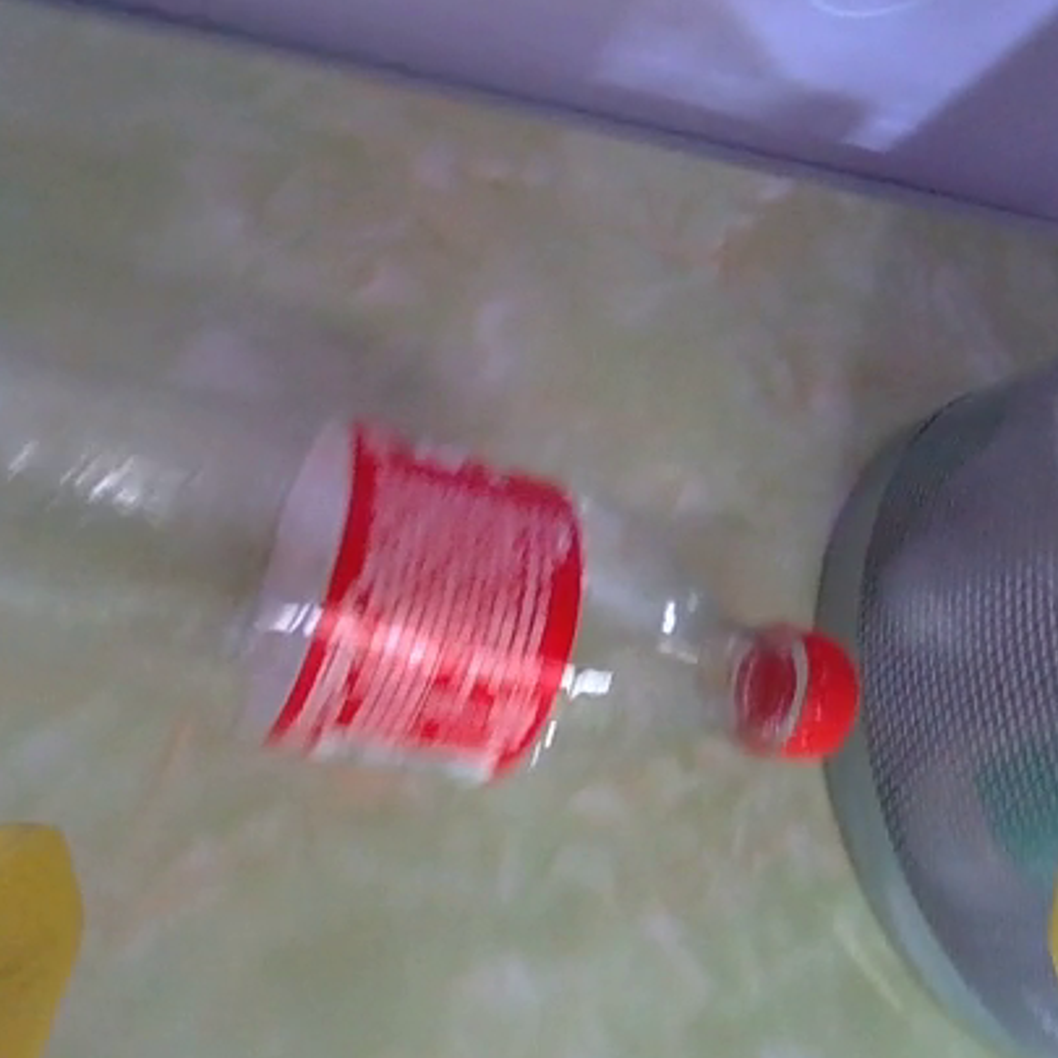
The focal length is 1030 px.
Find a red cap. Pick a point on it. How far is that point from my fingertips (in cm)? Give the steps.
Where the fingertips would meet: at (563, 816), depth ~ 9.5 cm
Red cap: at (798, 680), depth ~ 22.7 cm
Ahead = object depth - fingertip depth = 22.7 - 9.5 = 13.2 cm
Right of the fingertips ~ 5.4 cm
Down from the fingertips ~ 1.1 cm
Total distance = sqrt(ahead**2 + right**2 + down**2) = sqrt(13.2**2 + 5.4**2 + 1.1**2) = 14.3 cm
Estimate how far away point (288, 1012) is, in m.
0.201
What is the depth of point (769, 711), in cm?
23.1
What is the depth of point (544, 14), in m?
0.280
